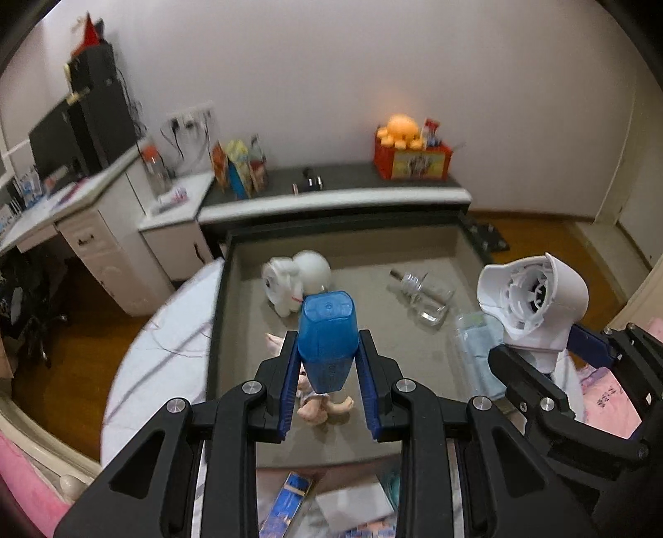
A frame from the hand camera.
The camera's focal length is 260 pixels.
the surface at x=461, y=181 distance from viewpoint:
52 in.
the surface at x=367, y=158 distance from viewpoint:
47 in.
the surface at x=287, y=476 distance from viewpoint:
6 in.
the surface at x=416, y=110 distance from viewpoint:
39 in.
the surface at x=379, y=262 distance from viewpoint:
12 in.
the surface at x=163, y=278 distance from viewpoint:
42 in.
